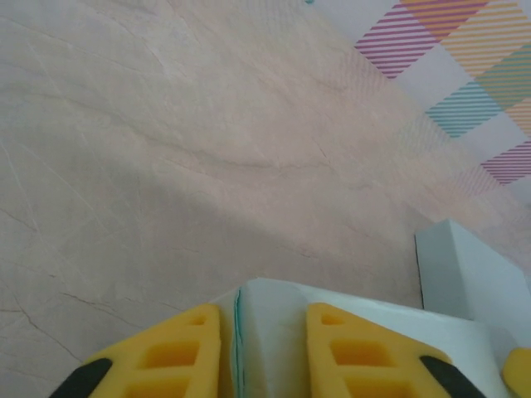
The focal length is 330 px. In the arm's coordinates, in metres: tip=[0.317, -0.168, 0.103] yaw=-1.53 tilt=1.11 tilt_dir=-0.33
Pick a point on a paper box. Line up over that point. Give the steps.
Paper box: at (270, 323)
Where the gripper would land: (263, 323)
Gap right in the picture ≈ -0.006 m, after correcting for the viewing angle (in raw pixels, the point is right of the landing spot)
Gap up in the picture ≈ -0.003 m
Picture right, in the arm's axes = (cos(yaw), sin(yaw)) = (cos(-1.53), sin(-1.53)) = (0.041, -0.999)
Picture up, in the arm's axes = (-sin(yaw), cos(yaw)) = (0.999, 0.041)
Move = gap right × picture right + gap up × picture up = -0.006 × (0.041, -0.999) + (-0.003) × (0.999, 0.041) = (-0.003, 0.006) m
Target = tip + move = (0.317, -0.168) + (-0.003, 0.006) = (0.314, -0.162) m
Distance to move = √((-0.003)² + 0.006²) = 0.007 m
Already lined up (within 0.02 m)? 0.007 < 0.02, so yes
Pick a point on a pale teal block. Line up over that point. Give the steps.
Pale teal block: at (469, 274)
Where the gripper would land: (263, 323)
Gap right in the picture ≈ 0.265 m
Gap up in the picture ≈ 0.074 m
Picture right, in the arm's axes = (cos(yaw), sin(yaw)) = (cos(-1.53), sin(-1.53)) = (0.041, -0.999)
Picture up, in the arm's axes = (-sin(yaw), cos(yaw)) = (0.999, 0.041)
Move = gap right × picture right + gap up × picture up = 0.265 × (0.041, -0.999) + 0.074 × (0.999, 0.041) = (0.085, -0.262) m
Target = tip + move = (0.317, -0.168) + (0.085, -0.262) = (0.402, -0.430) m
Distance to move = √(0.085² + (-0.262)²) = 0.275 m
Already lined up (within 0.02 m)? 0.275 ≥ 0.02, so no
